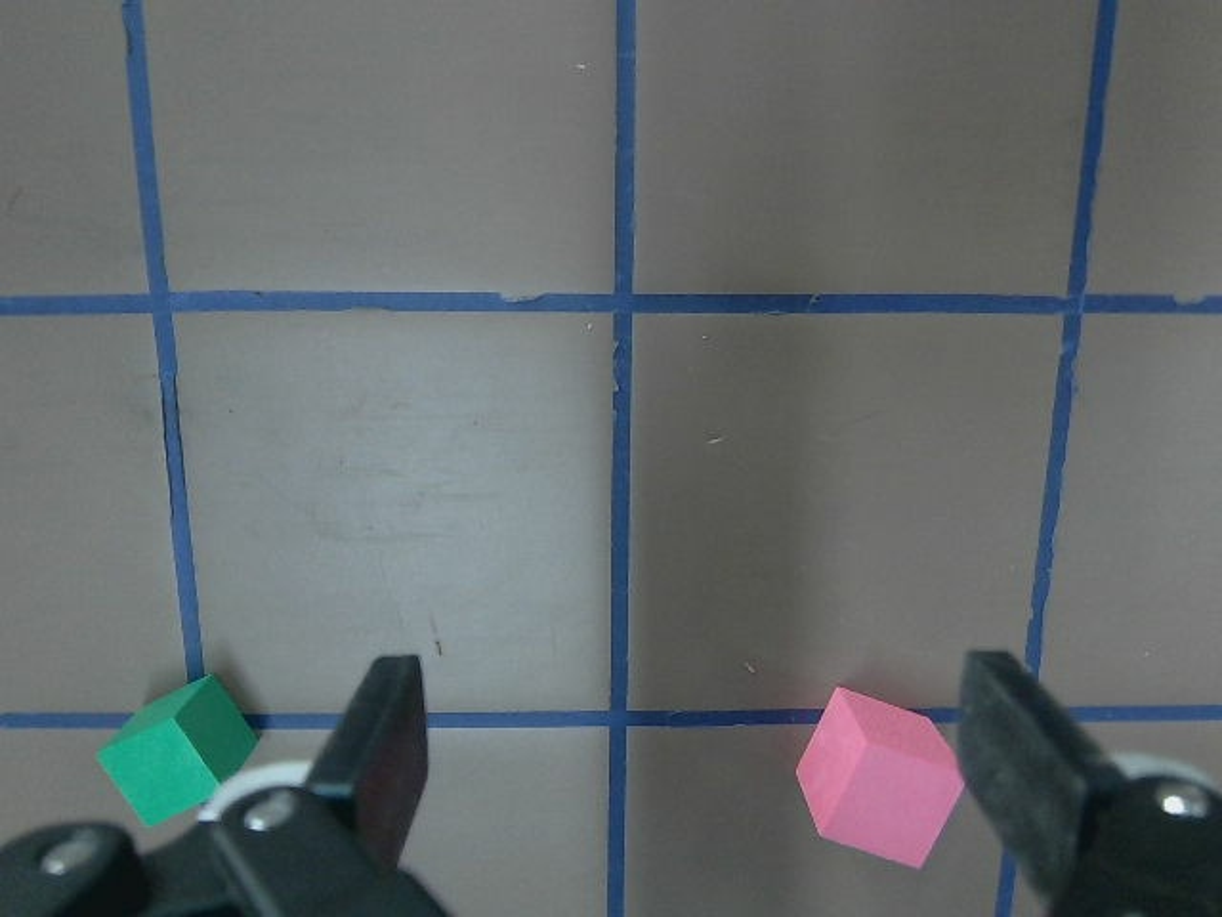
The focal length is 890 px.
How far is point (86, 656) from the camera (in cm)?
50.1
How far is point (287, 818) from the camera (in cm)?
9.8
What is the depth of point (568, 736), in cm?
51.8
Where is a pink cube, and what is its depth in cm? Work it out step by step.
Location: (881, 782)
Edges: (805, 751), (954, 806)
Apparent size = √((954 − 805)² + (806 − 751)²) = 159 px
True size ≈ 8.5 cm
Depth = focal length × true size ÷ apparent size = 890 × 8.5 ÷ 159 = 47.6 cm
